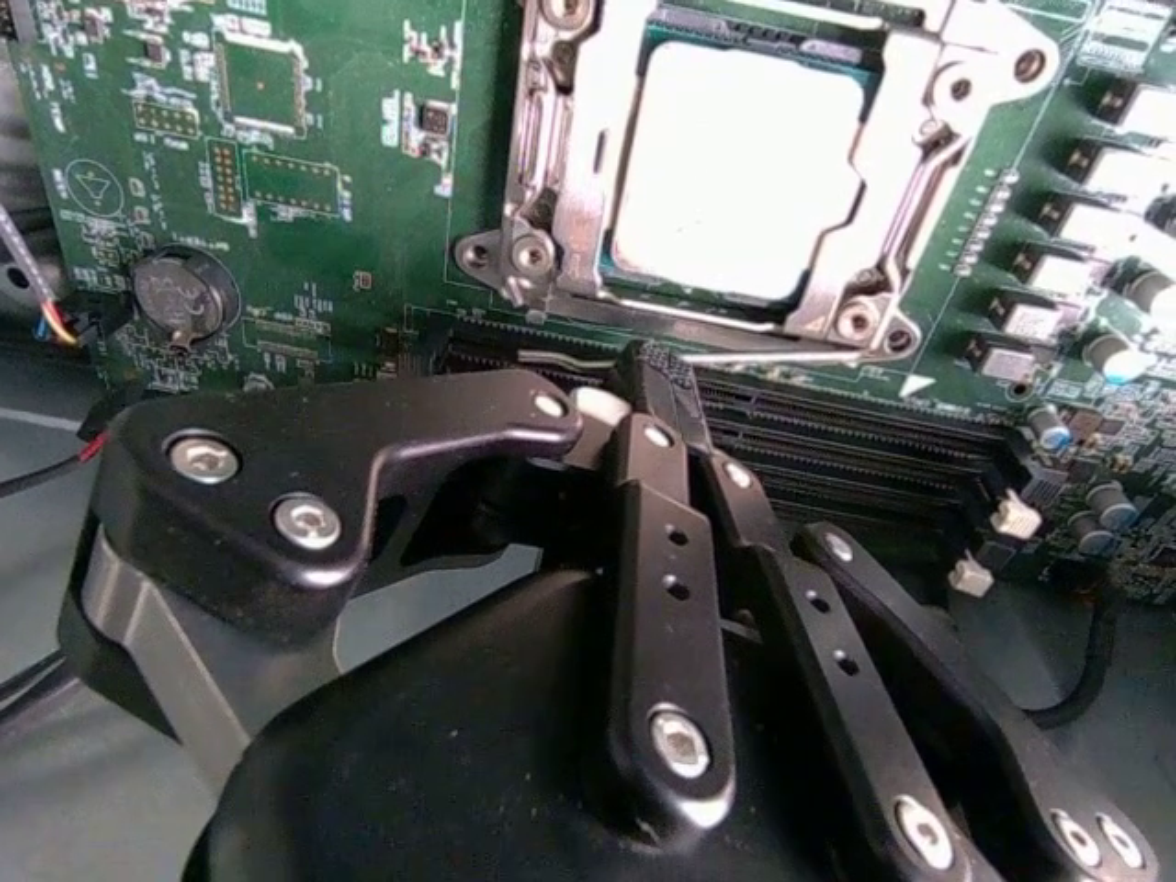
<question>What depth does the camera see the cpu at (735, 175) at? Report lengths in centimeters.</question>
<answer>Around 13.5 cm.</answer>
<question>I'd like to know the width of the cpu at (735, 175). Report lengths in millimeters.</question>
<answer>It's about 44 mm across.</answer>
